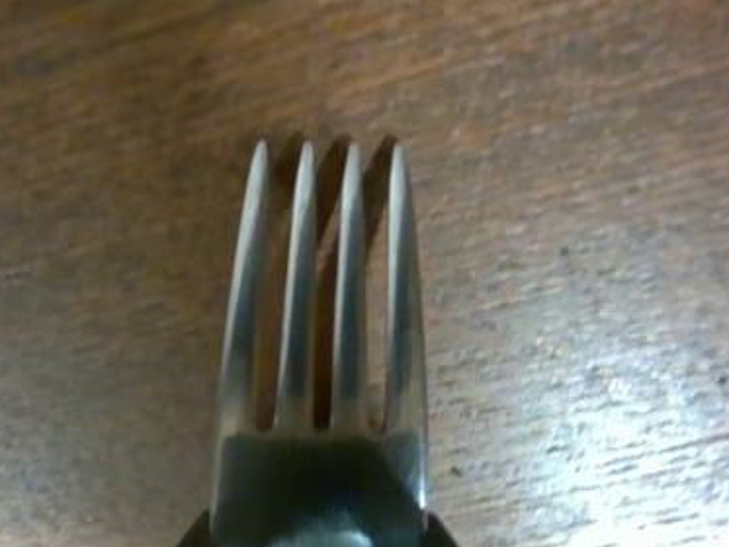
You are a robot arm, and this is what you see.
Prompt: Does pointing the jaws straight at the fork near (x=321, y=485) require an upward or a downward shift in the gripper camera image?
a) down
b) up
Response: b)

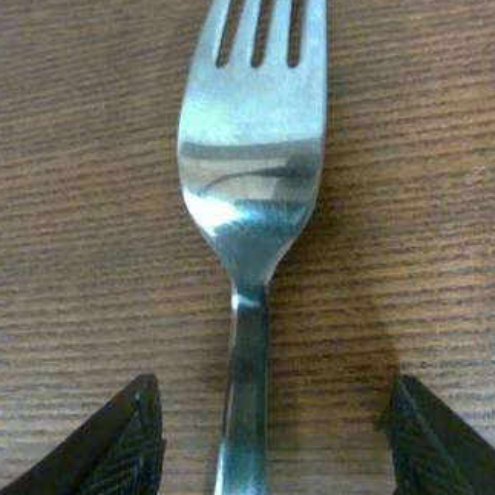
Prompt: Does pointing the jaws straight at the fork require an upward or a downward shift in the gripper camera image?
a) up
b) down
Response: a)

